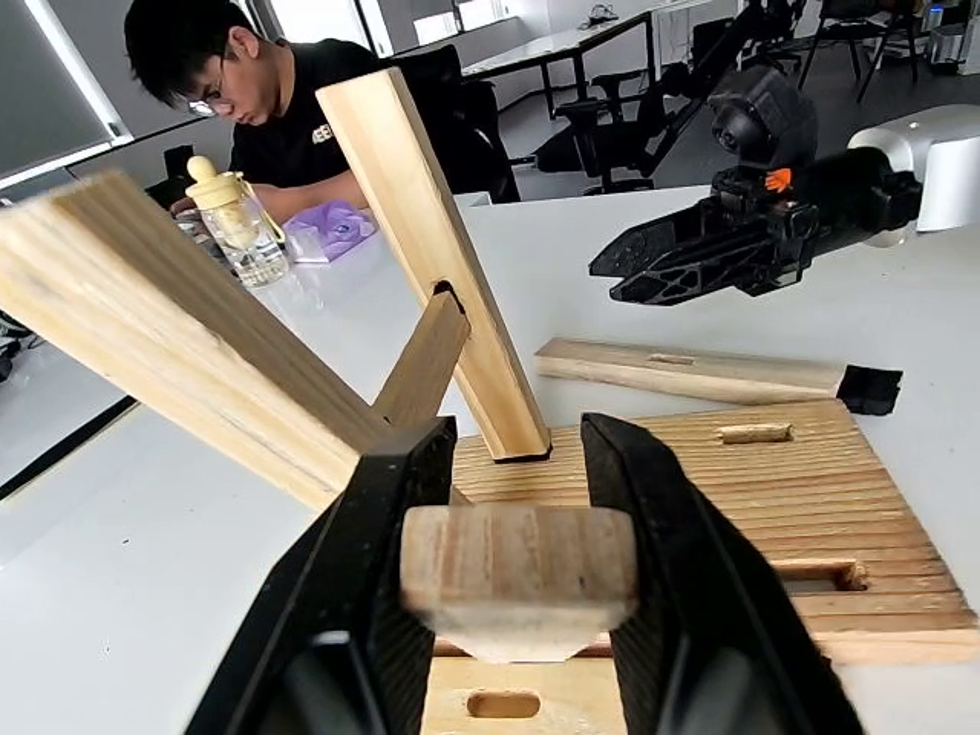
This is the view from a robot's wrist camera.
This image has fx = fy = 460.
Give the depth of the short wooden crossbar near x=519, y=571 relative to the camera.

6.1 centimeters from the camera.

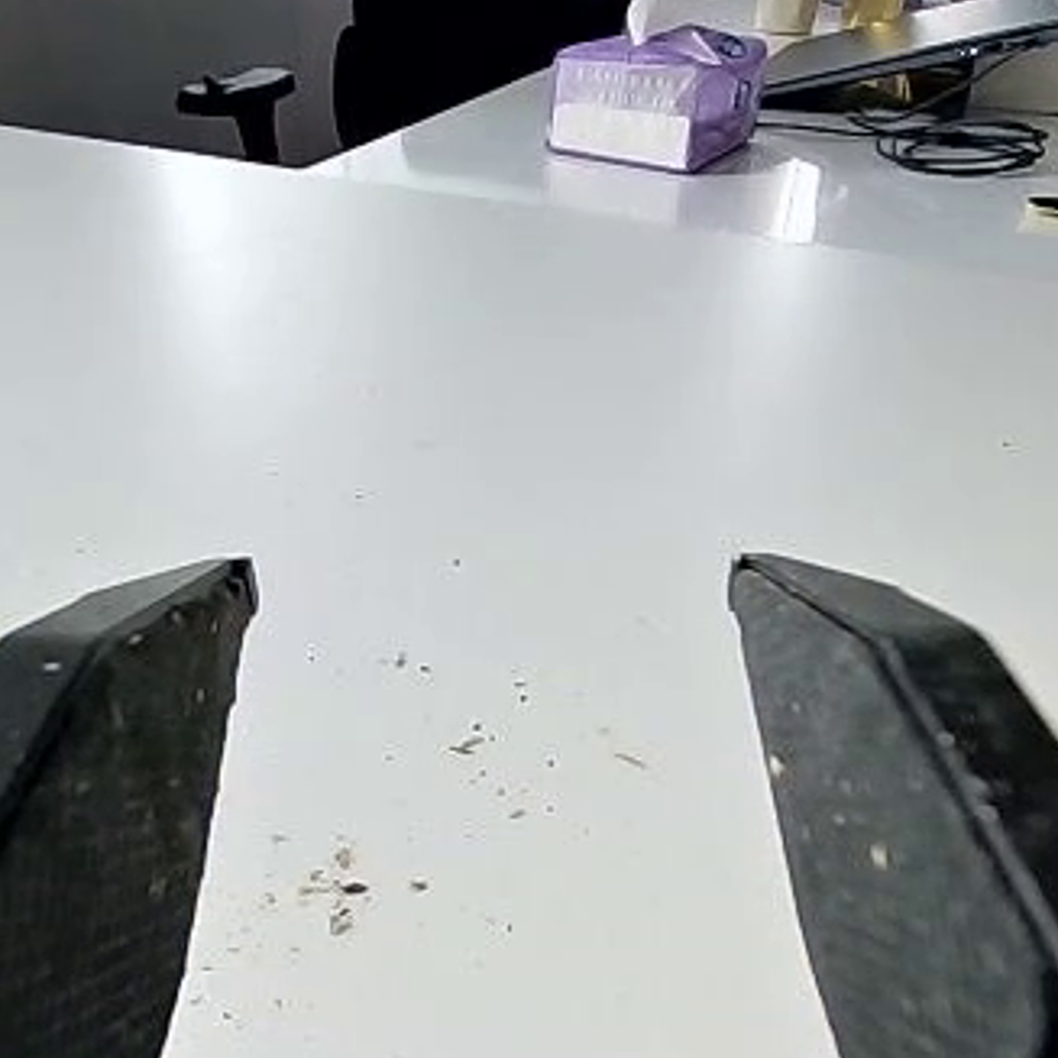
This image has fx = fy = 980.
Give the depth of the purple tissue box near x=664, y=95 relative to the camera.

55.4 centimeters from the camera.

